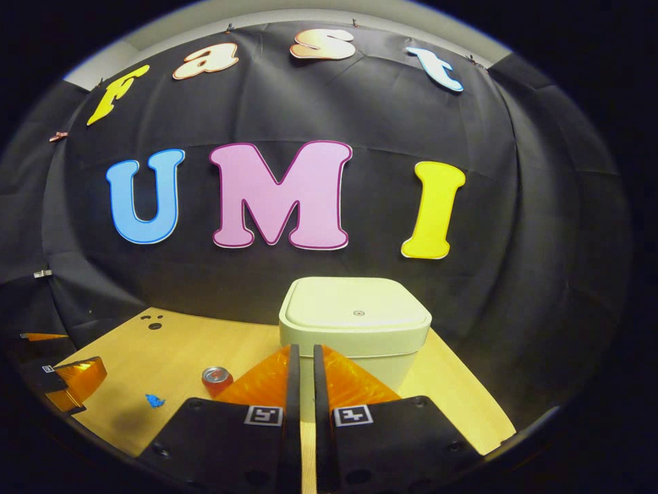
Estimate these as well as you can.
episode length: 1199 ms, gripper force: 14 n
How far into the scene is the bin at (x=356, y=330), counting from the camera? The distance from the camera to the bin at (x=356, y=330) comes out to 0.225 m.
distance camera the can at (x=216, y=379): The can at (x=216, y=379) appears at a camera distance of 0.281 m.
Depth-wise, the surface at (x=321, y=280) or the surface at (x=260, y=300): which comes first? In this photo, of the surface at (x=321, y=280) and the surface at (x=260, y=300), the one closer to the camera is the surface at (x=321, y=280).
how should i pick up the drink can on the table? grip it gently around its sides and keep it upright so you don't dent or spill it.
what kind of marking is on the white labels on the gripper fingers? black and white square tag patterns
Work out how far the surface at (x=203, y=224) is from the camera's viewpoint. Seen from the camera, the surface at (x=203, y=224) lies at a depth of 0.515 m.
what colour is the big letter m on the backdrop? pinkish purple
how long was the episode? 1199 ms
